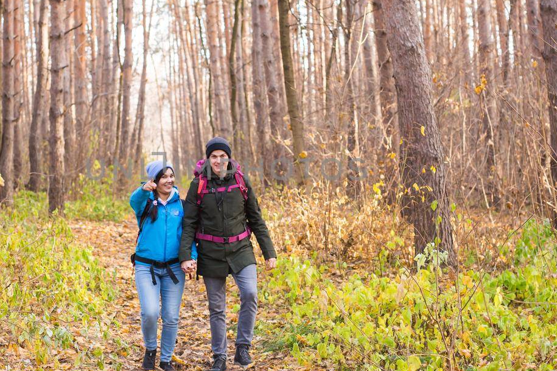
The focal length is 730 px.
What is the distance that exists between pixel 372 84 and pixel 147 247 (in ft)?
27.6

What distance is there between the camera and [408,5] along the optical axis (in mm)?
7120

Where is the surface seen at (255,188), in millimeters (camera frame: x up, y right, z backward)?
(-53, -462, -14771)

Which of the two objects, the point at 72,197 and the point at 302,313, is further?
the point at 72,197

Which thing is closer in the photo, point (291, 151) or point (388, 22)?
point (388, 22)

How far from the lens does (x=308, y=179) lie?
32.3 ft

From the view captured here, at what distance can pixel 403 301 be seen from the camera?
567 centimetres

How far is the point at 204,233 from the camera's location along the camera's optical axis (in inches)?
225

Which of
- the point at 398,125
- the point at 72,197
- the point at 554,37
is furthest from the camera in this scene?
the point at 72,197

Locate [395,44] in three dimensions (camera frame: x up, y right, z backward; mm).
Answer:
(1374, 1127, -7172)

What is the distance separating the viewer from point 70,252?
7.82 metres

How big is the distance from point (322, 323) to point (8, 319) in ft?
7.71

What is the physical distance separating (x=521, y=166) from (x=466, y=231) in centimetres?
90

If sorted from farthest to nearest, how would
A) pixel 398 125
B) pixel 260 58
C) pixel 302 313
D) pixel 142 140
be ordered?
pixel 142 140 → pixel 260 58 → pixel 398 125 → pixel 302 313

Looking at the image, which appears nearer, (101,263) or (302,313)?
(302,313)

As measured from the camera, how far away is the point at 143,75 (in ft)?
82.4

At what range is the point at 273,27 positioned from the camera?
615 inches

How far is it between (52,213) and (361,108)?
201 inches

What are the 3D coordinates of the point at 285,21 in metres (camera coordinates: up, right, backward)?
(2.28, 0.10, -10.14)

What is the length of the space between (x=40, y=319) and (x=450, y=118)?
644 centimetres

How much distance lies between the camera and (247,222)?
5.95 meters

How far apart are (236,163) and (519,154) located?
13.3ft

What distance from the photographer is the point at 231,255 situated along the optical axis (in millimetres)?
5692
